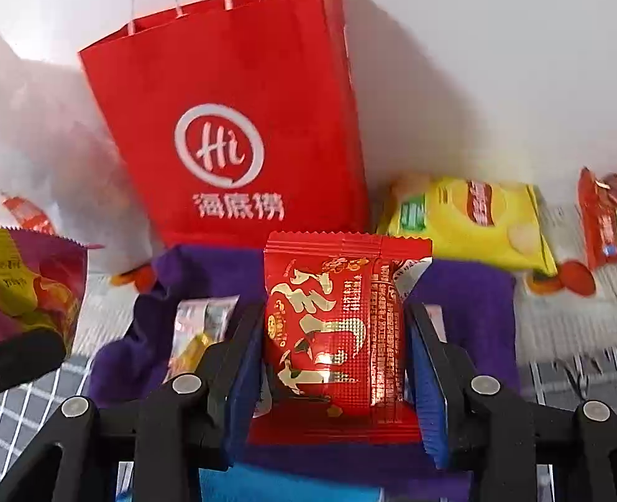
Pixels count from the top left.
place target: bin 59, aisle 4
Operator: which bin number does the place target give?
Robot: bin 59
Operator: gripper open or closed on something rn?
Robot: closed on something
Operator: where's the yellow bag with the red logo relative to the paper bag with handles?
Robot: The yellow bag is to the right of the paper bag, next to its base.
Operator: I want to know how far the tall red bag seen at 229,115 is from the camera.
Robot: I'd say 0.290 meters.
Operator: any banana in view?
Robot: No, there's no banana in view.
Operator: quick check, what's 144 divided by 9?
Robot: 144 divided by 9 is 16.
